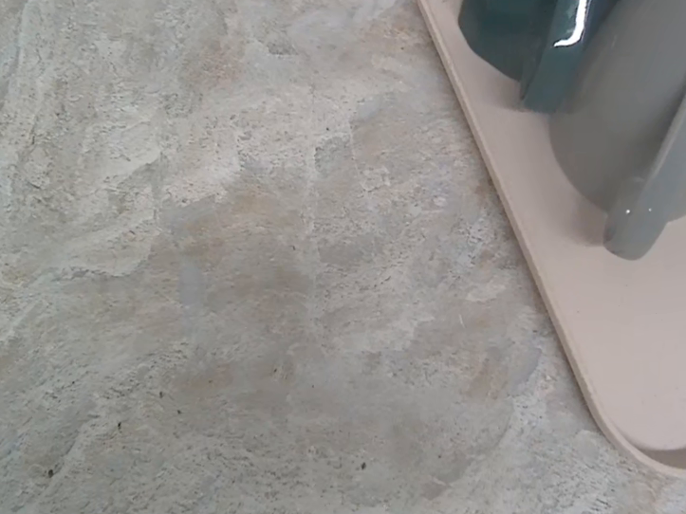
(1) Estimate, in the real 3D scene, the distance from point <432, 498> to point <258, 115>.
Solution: Approx. 173 mm.
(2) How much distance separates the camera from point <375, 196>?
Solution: Approx. 284 mm.
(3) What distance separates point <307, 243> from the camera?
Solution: Approx. 275 mm.
